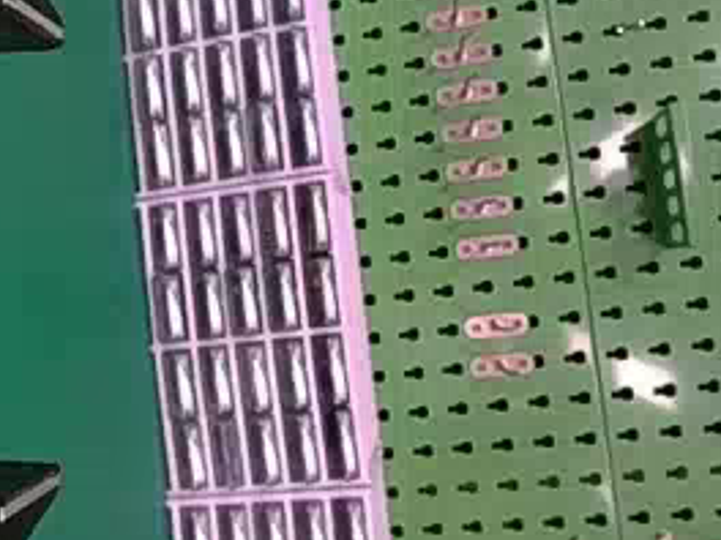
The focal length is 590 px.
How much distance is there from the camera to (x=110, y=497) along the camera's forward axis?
21.32 inches

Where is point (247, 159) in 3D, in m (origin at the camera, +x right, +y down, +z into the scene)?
(-0.123, -0.119, 0.630)

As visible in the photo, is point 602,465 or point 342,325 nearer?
point 342,325

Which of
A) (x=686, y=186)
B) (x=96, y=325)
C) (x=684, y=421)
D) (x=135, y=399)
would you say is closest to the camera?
(x=96, y=325)

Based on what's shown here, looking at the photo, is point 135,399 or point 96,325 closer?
point 96,325

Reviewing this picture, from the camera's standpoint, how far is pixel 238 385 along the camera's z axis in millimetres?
629

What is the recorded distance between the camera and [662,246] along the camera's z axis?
0.720 metres

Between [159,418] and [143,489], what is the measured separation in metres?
0.076

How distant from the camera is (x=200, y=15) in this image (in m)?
0.641

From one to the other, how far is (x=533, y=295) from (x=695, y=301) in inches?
7.39

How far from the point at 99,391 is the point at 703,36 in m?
0.790

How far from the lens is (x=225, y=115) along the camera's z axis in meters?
0.636

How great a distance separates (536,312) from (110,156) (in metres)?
0.526

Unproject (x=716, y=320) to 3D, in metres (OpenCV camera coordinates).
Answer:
(0.423, 0.060, 0.712)

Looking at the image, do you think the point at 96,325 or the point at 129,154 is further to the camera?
the point at 129,154

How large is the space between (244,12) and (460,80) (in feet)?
0.932

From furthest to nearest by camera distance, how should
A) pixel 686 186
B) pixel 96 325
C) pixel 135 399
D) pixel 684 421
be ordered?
pixel 684 421 > pixel 686 186 > pixel 135 399 > pixel 96 325

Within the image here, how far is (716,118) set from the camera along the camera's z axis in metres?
0.715

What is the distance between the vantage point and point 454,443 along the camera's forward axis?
750 mm

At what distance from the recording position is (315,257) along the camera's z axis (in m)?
0.618

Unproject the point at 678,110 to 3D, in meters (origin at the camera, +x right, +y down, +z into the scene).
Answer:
(0.353, -0.178, 0.658)

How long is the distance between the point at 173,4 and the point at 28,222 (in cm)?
31.9

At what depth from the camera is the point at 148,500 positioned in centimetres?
60.3
